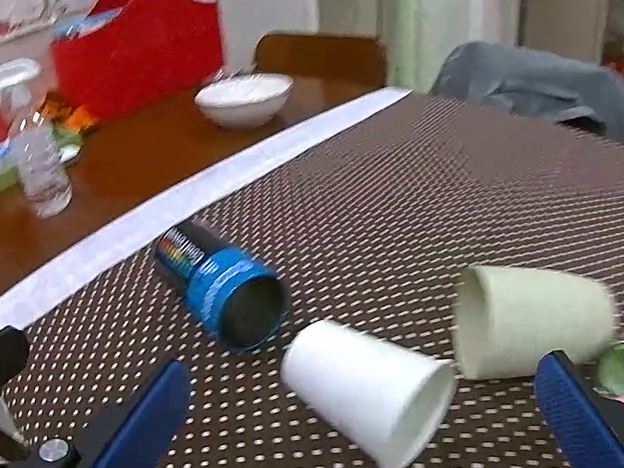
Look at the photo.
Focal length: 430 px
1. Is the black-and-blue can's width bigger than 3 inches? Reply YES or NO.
NO
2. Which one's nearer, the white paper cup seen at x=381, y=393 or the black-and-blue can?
the white paper cup
